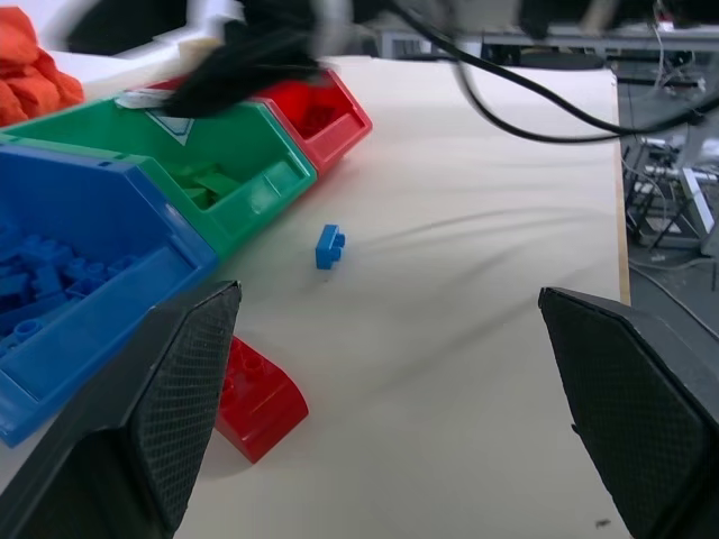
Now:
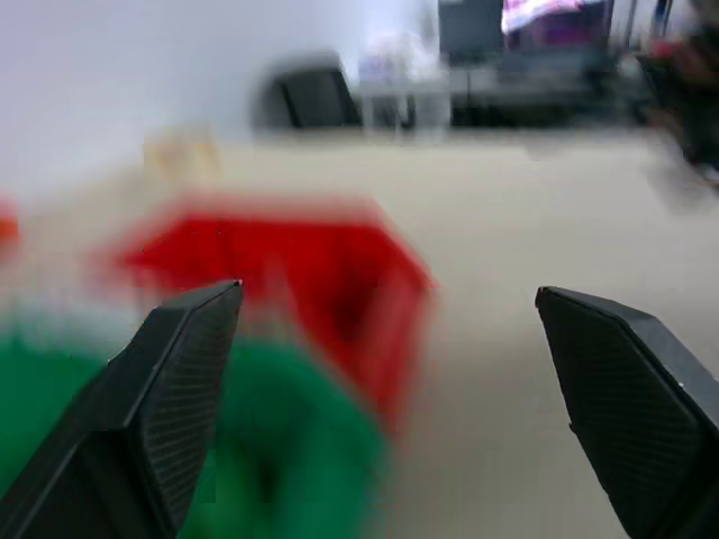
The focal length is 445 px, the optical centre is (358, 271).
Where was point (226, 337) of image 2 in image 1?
on the gripper
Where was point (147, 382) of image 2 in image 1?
on the gripper
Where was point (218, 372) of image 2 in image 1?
on the gripper
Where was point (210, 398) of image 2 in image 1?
on the gripper
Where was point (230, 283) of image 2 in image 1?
on the gripper
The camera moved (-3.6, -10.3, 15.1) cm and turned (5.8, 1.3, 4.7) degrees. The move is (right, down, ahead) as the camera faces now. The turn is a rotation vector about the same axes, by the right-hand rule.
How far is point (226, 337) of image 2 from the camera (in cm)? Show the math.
Same point in image 1: it moves with the camera, so can't triangulate
Estimated depth ≈ 9.2 cm
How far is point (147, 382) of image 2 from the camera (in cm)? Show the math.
Same point in image 1: it moves with the camera, so can't triangulate
Estimated depth ≈ 6.0 cm
